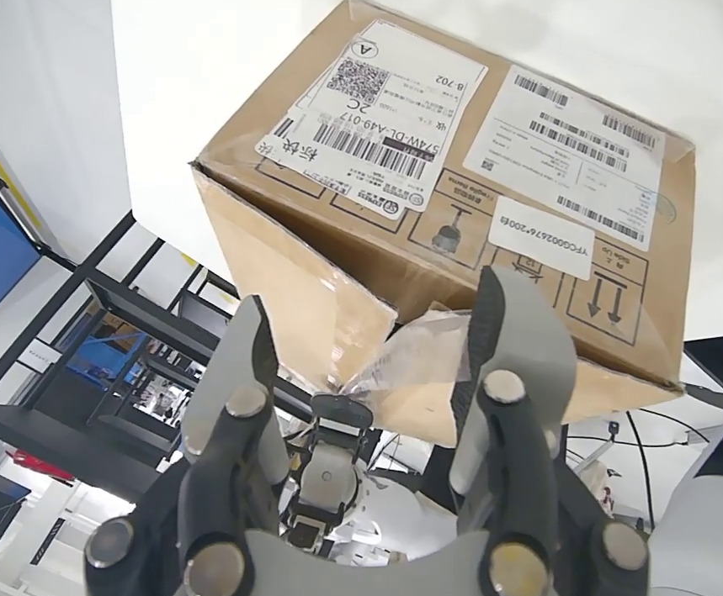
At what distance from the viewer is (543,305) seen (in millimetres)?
98

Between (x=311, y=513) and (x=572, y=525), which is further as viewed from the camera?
(x=311, y=513)

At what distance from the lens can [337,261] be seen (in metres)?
0.189

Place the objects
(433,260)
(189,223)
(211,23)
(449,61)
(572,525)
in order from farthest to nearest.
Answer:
(189,223) > (211,23) > (449,61) > (433,260) > (572,525)

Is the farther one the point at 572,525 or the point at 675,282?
the point at 675,282

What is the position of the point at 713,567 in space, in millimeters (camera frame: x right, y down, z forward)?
(427, 333, 455)

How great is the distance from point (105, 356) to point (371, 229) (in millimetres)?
3648

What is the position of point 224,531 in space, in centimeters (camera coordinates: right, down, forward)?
(-2.1, 3.6, 6.4)

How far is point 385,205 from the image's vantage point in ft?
0.579

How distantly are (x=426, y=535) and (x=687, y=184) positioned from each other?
1.788 ft

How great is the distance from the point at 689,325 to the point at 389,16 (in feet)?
1.207

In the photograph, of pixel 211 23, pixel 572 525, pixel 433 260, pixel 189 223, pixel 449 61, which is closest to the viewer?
pixel 572 525

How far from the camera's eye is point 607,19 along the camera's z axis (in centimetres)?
19.6

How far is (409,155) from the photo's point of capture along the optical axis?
18.8 centimetres

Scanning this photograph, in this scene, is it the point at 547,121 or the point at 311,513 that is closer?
the point at 547,121

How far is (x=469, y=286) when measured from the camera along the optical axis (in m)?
0.167

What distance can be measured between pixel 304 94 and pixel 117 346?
360.6 centimetres

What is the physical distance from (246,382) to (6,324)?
172.60 inches

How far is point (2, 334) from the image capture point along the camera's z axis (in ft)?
11.020

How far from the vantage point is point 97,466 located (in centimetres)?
83.4

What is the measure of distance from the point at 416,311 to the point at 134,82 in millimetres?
425

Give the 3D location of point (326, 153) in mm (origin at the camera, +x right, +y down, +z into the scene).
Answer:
(-17, -64, 184)

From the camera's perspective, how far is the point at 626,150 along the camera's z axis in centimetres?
20.7
